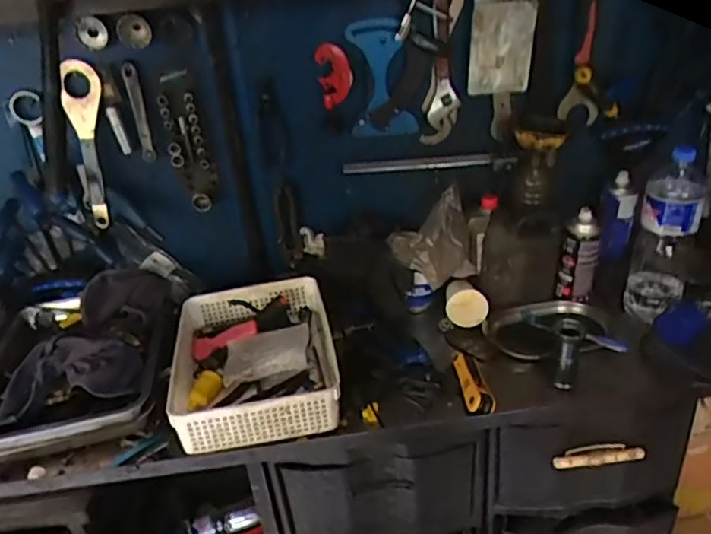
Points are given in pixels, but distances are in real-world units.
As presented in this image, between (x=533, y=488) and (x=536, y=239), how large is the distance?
0.41 metres

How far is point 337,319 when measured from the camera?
3.948 feet

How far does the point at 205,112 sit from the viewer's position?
39.64 inches

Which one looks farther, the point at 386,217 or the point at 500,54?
the point at 386,217

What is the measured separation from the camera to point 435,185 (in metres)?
1.14

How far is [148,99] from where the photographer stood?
3.270 ft

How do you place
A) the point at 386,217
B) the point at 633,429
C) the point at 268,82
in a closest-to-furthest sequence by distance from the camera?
1. the point at 633,429
2. the point at 268,82
3. the point at 386,217

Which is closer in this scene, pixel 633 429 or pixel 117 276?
pixel 633 429

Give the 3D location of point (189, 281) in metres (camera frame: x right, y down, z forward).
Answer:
(-0.325, 0.029, 1.169)

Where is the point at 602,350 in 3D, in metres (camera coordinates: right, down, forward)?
(0.389, 0.131, 0.938)

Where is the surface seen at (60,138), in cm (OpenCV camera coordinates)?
(-41.0, -17.8, 82.8)

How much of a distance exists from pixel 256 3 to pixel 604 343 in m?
0.76

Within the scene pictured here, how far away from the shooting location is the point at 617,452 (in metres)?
0.91

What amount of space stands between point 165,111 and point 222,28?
0.17m

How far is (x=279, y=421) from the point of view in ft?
2.76

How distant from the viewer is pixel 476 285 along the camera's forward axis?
1068mm

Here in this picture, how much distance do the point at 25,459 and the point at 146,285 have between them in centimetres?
33.4

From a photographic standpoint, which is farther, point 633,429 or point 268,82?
point 268,82

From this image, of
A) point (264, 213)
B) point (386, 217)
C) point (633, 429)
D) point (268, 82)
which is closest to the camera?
point (633, 429)

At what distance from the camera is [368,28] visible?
1002 mm

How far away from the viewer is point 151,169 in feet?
3.42

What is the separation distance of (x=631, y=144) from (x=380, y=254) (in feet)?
1.67

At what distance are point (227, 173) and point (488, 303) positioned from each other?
514 mm
